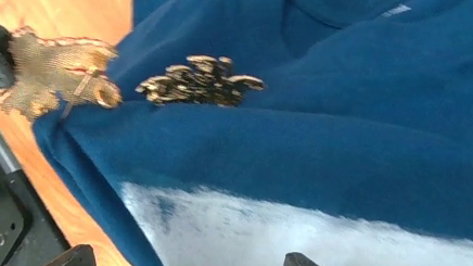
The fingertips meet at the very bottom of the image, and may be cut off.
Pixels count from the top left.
Q: Robot, how far are your fingertips from the brooch seen at (x=62, y=63)? Give it in inches. Leave out the unit.
A: 2.8
